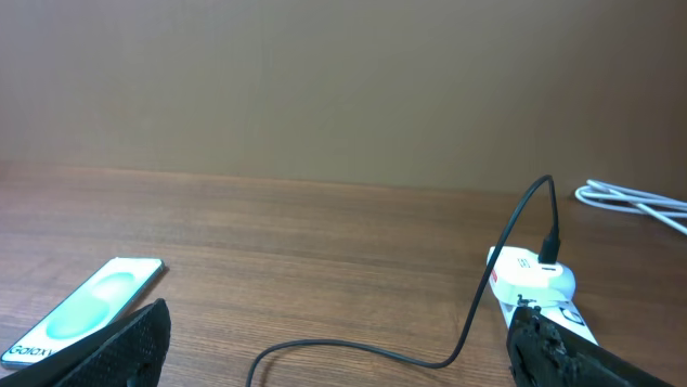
(1) which one closer to camera, the socket at (533, 281) or the point at (197, 293)?
Solution: the socket at (533, 281)
(2) Under 0.13 m from the camera, the point at (663, 360)?
Solution: no
(3) Distance, the socket at (533, 281) to the point at (99, 35)?
Solution: 0.739 m
(4) What's the range from the camera to the point at (99, 35)?
Solution: 0.590 m
(5) Which one's nearer, the point at (67, 245) or the point at (72, 86)?
Solution: the point at (67, 245)
(6) The point at (462, 93) — depth?
Solution: 0.561 m
(7) What's the distance to the point at (543, 66) from the camera position?
Solution: 0.530 m
